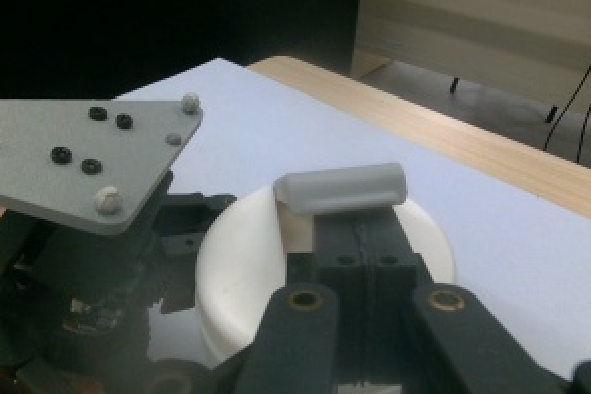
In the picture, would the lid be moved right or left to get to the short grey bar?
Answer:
Right.
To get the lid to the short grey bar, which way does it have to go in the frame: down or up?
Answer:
Up.
